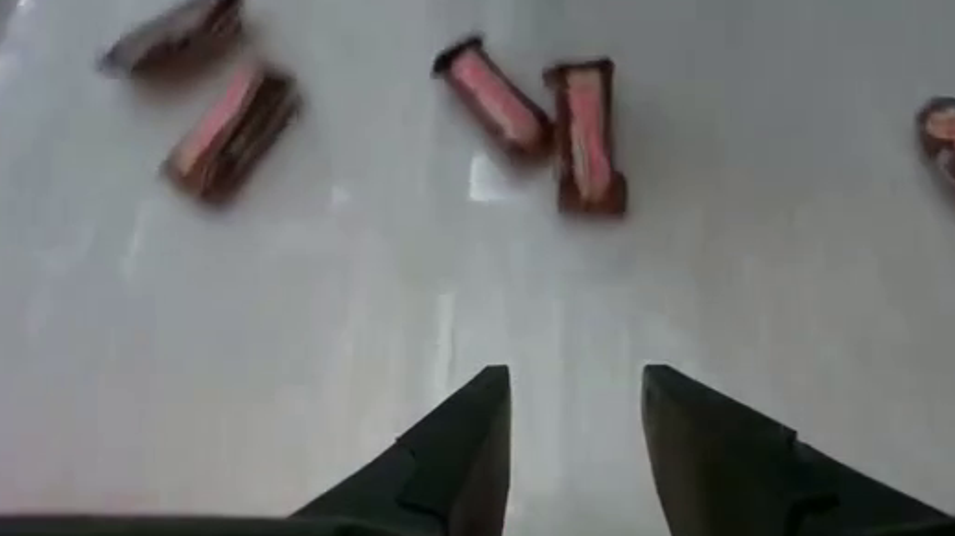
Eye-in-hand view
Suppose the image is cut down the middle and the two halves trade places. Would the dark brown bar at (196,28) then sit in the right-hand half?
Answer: yes
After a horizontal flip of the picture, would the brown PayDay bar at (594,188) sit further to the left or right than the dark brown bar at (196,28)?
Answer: left
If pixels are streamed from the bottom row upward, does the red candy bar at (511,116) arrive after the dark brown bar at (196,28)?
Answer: no
